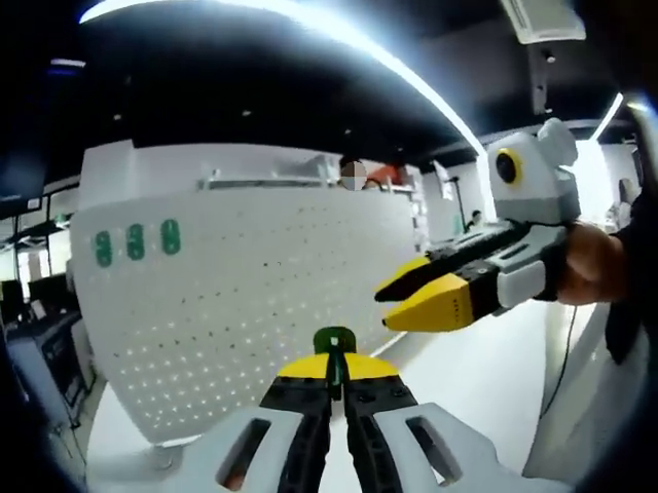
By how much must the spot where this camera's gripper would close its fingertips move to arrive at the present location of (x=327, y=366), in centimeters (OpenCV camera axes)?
(0.0, 0.5, -3.0)

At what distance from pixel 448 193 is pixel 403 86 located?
5.396 ft

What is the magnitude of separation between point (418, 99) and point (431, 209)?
2921mm

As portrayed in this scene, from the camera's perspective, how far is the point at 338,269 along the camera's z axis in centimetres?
39.5

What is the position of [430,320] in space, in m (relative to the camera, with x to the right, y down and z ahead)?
(0.050, 0.036, 0.101)

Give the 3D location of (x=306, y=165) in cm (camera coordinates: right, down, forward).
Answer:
(-39.0, -125.5, 305.4)

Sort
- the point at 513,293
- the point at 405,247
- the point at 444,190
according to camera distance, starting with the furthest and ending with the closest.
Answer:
1. the point at 444,190
2. the point at 405,247
3. the point at 513,293

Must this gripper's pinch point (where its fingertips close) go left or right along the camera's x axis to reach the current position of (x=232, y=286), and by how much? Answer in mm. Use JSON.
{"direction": "left", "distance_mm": 134}

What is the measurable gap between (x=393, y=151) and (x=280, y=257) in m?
4.340

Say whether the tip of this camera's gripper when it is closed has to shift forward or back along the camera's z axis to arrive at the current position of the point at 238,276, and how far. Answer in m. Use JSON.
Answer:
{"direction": "forward", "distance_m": 0.155}

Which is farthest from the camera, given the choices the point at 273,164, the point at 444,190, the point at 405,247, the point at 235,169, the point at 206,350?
the point at 273,164

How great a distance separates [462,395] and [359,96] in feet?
9.964

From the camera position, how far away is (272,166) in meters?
2.857

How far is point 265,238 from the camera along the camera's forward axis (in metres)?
0.309

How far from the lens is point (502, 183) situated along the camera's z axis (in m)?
0.117

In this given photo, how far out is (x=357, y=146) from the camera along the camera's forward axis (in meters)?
3.505

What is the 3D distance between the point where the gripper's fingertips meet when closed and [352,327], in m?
0.309

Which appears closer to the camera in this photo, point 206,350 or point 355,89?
point 206,350

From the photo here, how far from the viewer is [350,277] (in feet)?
1.357

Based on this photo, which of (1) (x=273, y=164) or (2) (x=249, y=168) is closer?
(2) (x=249, y=168)

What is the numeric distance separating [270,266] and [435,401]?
34.2 centimetres

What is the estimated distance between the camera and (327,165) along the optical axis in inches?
110.78

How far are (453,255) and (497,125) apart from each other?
17.044 feet

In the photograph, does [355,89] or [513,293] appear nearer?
[513,293]

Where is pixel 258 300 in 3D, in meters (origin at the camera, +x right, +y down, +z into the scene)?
(-0.108, 0.072, 0.297)

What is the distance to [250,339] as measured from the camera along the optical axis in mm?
284

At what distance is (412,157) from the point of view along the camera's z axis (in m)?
4.414
